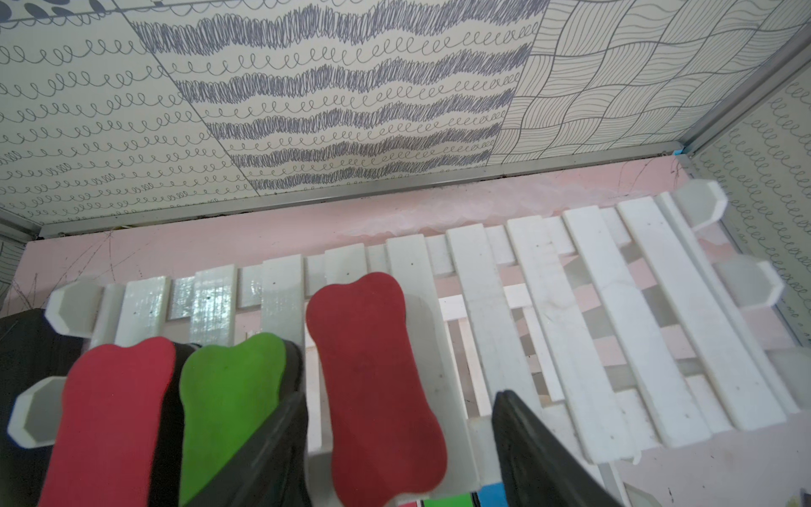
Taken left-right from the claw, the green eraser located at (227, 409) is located 5.8 cm to the left.
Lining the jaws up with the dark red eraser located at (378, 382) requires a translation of 0.8 cm to the left and 0.4 cm up.
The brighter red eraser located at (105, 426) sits 9.8 cm from the gripper's fingertips.
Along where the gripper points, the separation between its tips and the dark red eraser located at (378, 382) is 0.6 cm.
